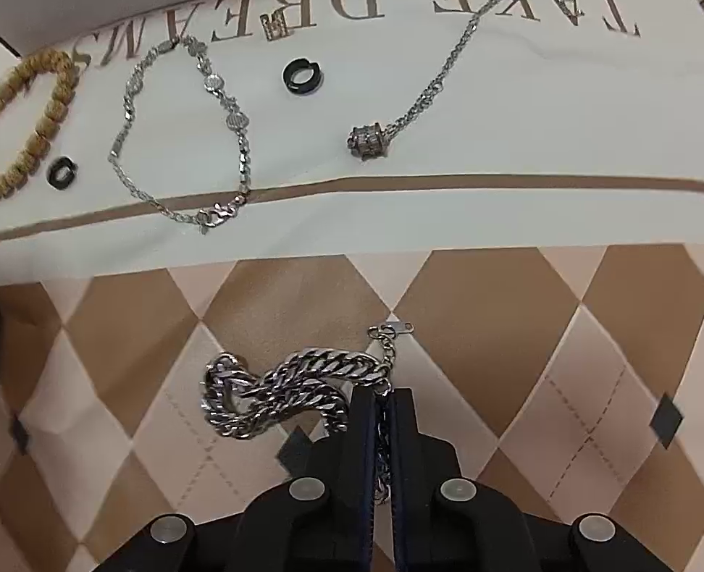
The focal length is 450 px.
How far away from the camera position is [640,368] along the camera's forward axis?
0.13m

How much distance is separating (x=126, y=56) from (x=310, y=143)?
4.30 inches

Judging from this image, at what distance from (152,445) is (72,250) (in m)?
0.08

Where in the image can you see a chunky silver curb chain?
(276,391)

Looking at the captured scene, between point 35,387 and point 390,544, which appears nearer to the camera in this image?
point 390,544

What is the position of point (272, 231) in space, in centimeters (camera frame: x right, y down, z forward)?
(-2.6, -1.8, 14.6)

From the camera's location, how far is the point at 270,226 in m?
0.15

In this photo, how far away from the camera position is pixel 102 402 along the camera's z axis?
14.2 cm

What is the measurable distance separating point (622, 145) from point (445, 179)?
0.07 meters

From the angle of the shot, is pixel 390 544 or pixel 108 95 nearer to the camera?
pixel 390 544

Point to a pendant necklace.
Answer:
(442, 69)

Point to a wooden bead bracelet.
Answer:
(19,124)

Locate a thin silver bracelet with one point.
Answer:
(187, 134)

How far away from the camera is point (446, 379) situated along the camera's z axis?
0.438 ft

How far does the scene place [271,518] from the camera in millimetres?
70

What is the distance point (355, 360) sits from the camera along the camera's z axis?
135mm

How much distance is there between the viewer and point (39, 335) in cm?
14.9

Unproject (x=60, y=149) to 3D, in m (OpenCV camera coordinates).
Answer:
(-0.132, -0.061, 0.163)

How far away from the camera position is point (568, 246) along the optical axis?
0.14m

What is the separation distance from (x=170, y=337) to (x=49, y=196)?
0.09m

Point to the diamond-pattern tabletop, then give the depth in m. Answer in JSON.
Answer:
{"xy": [529, 316], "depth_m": 0.134}

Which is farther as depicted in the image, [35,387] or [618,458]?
[35,387]
